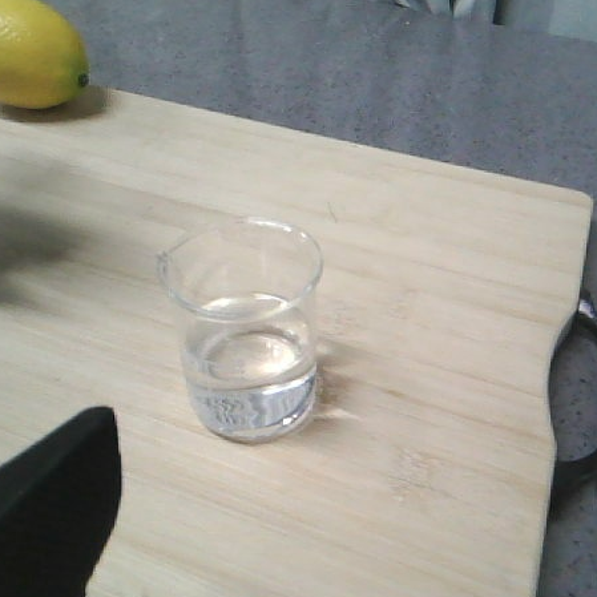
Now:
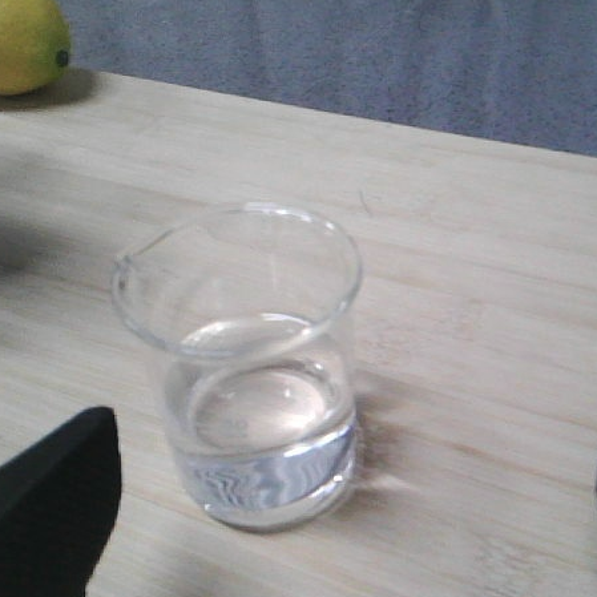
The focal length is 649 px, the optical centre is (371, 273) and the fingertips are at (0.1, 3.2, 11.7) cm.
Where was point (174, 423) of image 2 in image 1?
[194, 363]
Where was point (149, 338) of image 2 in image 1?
[182, 303]
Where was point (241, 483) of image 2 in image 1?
[237, 408]
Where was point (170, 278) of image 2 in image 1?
[193, 267]
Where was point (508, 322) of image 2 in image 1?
[434, 306]
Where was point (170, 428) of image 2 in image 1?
[190, 368]
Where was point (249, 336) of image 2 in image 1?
[245, 307]
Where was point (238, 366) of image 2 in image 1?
[237, 327]
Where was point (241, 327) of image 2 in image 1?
[240, 302]
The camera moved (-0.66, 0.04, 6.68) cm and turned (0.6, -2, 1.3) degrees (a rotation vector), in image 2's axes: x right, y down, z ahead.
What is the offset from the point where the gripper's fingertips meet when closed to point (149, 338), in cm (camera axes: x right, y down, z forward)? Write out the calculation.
Same point in image 1: (182, 303)
Lens distortion: small
Corrected for the turn = (182, 303) rotated by (-0.6, 2, -1.3) degrees = (207, 313)
Shift in x = 207 - 149 = 58 px
Pixels from centre = 207 - 371 = -164 px
Depth = (focal length * move right - pixels from centre * move ahead) / shift = (649 * (-0.66) - (-164) * 6.68) / 58 = (-428.34 - (-1095.52)) / 58 = 667.18 / 58 = 11.5 cm
Right of the camera = (x - centre x) * depth / focal length = (149 - 371) * 11.5 / 649 = -3.9 cm
Down from the camera = (y - centre y) * depth / focal length = (338 - 273) * 11.5 / 649 = 1.2 cm
From the fingertips = (right, down, depth) - fingertips = (-3.9, 1.2, 11.5) - (0.1, 3.2, 11.7) = (-4.0, -2.0, -0.2) cm
Between the fingers? no
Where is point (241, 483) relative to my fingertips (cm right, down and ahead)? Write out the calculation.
Same point in image 1: (237, 408)
Lens distortion: small
Corrected for the turn = (237, 408) rotated by (-0.6, 2, -1.3) degrees = (263, 417)
Shift in y = 417 - 483 = -66 px
Pixels from centre = 417 - 273 = 144 px
Depth = (focal length * move down - pixels from centre * move ahead) / shift = (649 * 0.04 - 144 * 6.68) / (-66) = (25.96 - 961.92) / (-66) = -935.96 / (-66) = 14.2 cm
Right of the camera = (x - centre x) * depth / focal length = (241 - 371) * 14.2 / 649 = -2.8 cm
Down from the camera = (y - centre y) * depth / focal length = (483 - 273) * 14.2 / 649 = 4.6 cm
From the fingertips = (right, down, depth) - fingertips = (-2.8, 4.6, 14.2) - (0.1, 3.2, 11.7) = (-2.9, 1.4, 2.5) cm
Between the fingers? no
